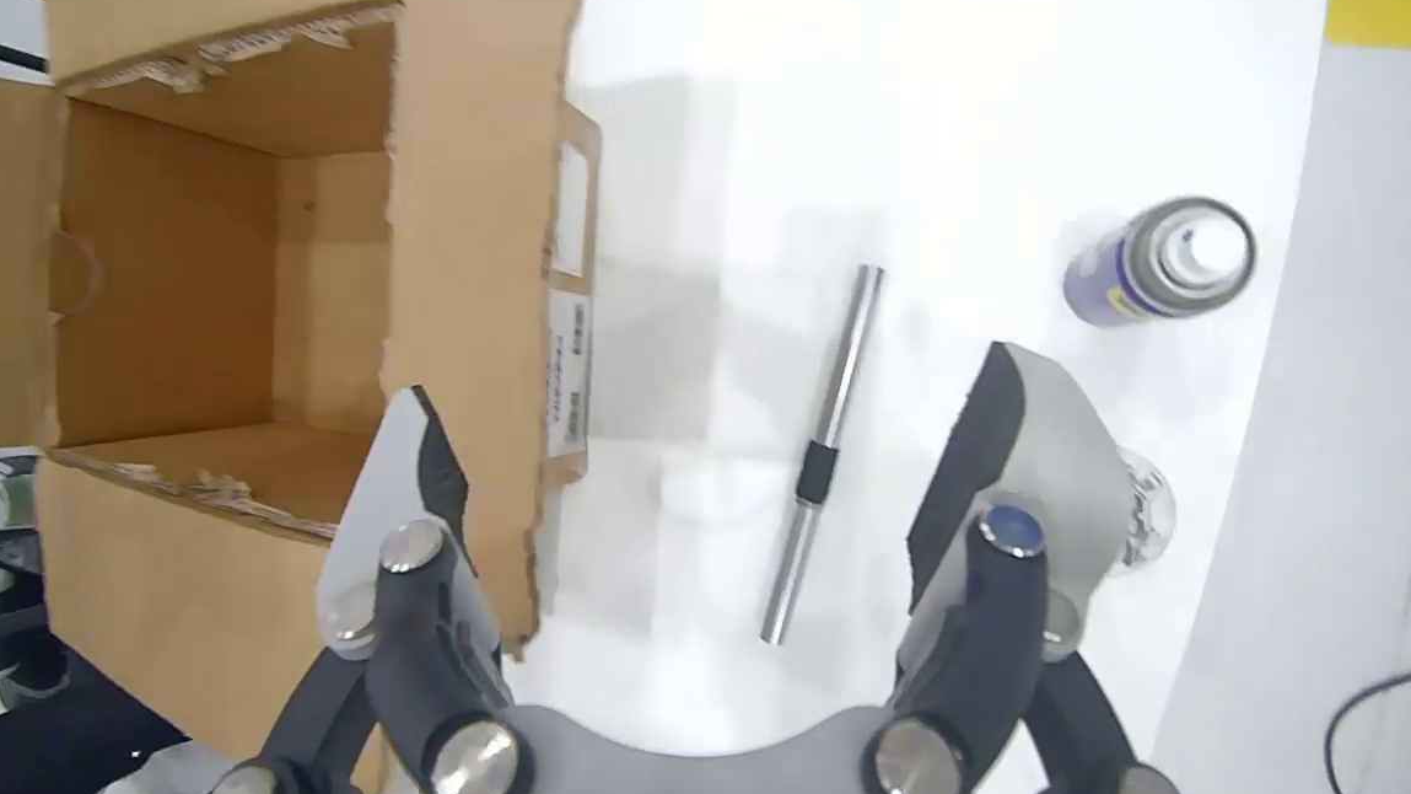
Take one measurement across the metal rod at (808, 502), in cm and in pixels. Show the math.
True span ≈ 22.6 cm
Edges: (773, 644), (868, 264)
Apparent span = √((868 - 773)² + (644 - 264)²) = 392 px
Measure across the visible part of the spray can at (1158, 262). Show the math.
True span ≈ 4.1 cm
Edges: (1141, 212), (1177, 319)
Apparent span = √((1177 - 1141)² + (319 - 212)²) = 113 px
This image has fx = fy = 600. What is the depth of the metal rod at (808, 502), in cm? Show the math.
Distance from the camera = focal length × true span / apparent span = 600 × 22.6 / 392 = 34.6 cm
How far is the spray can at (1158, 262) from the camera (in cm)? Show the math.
Distance from the camera = focal length × true span / apparent span = 600 × 4.1 / 113 = 21.8 cm
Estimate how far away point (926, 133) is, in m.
0.322
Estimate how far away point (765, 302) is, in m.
0.354
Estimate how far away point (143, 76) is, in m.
0.315
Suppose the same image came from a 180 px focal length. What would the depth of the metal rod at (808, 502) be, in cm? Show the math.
Distance from the camera = focal length × true span / apparent span = 180 × 22.6 / 392 = 10.4 cm
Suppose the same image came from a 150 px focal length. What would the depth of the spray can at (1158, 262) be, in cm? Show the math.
Distance from the camera = focal length × true span / apparent span = 150 × 4.1 / 113 = 5.4 cm
